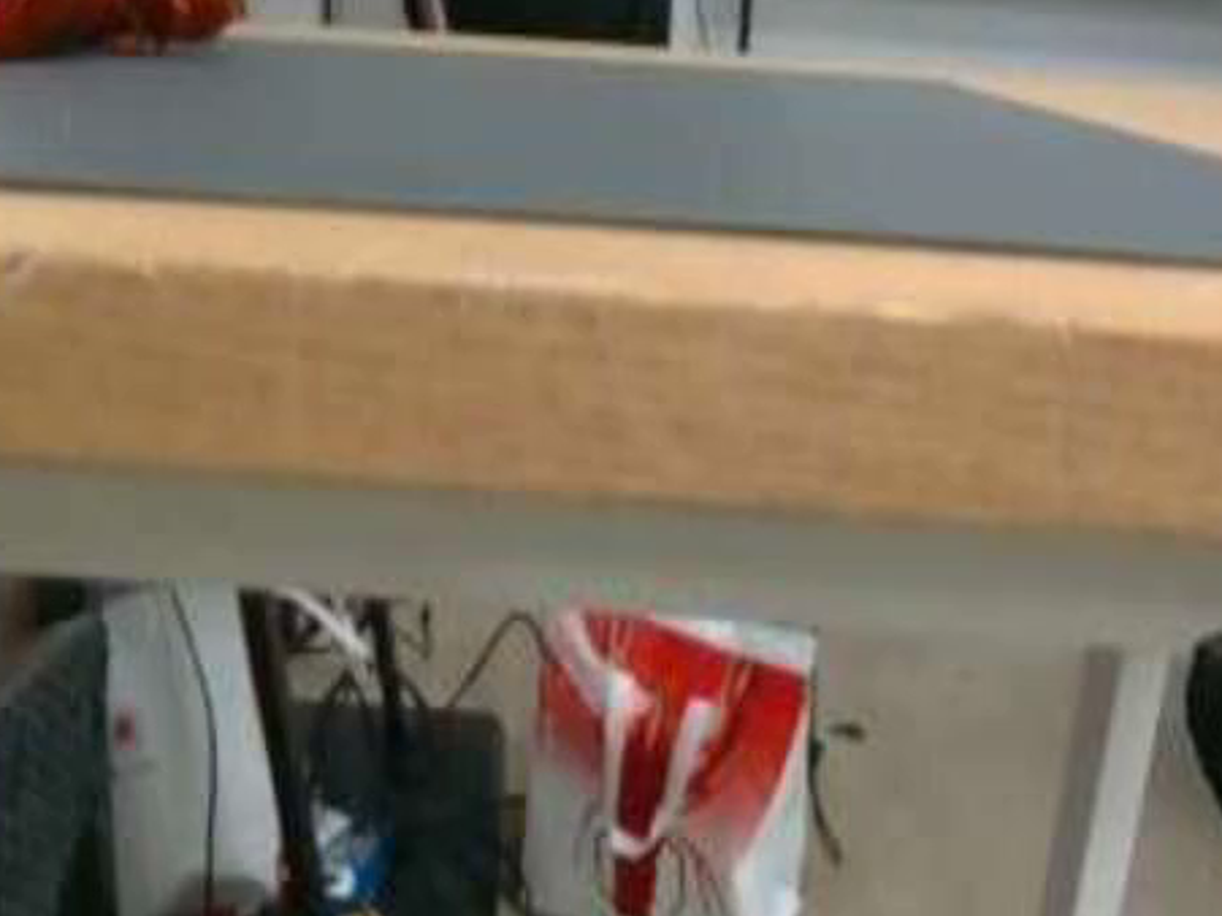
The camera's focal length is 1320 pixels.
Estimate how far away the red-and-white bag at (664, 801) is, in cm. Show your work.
Real size ≈ 30.1 cm
Edge pixels: (528, 787), (805, 817)
Size in the image = √((805 - 528)² + (817 - 787)²) = 279 px
Distance from the camera = focal length × real size / size in the image = 1320 × 30.1 / 279 = 142.4 cm
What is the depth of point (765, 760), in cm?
132.5
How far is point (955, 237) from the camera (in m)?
0.188
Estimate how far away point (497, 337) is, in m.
0.153
